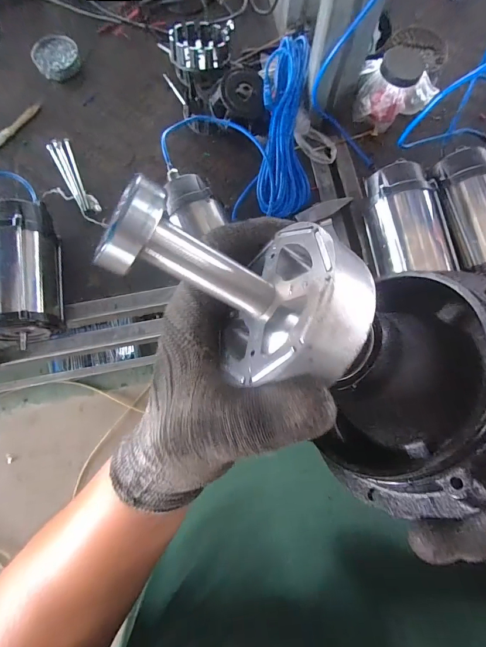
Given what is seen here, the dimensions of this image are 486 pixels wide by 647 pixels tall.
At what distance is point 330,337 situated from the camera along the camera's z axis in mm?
121

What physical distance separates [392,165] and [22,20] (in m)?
0.929

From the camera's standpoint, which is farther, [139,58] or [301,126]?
[139,58]

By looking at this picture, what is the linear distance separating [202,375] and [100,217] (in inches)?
27.81

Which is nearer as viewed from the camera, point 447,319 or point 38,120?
point 447,319

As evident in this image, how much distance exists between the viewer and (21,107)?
2.674 feet

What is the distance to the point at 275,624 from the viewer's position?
0.649ft

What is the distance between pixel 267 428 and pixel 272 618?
0.532 feet

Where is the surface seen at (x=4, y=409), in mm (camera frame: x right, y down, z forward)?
(-998, 359, 1400)

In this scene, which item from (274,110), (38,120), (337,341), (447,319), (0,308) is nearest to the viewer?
(337,341)

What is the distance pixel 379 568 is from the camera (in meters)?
0.220

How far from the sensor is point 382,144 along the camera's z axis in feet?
2.681

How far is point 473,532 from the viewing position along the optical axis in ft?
0.506

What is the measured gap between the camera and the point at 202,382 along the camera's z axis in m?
0.146

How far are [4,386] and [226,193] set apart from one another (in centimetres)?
116.4

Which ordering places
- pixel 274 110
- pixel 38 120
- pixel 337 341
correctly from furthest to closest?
pixel 38 120 → pixel 274 110 → pixel 337 341

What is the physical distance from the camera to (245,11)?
0.859 meters

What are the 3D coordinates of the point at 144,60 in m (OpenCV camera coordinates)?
(-0.243, -0.647, 0.823)

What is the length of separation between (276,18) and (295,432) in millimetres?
1090

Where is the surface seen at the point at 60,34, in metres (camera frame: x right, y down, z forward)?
(-0.457, -0.723, 0.836)

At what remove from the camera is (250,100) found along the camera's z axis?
75.1 cm

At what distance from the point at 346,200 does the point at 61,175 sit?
637mm

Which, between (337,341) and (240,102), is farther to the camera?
(240,102)
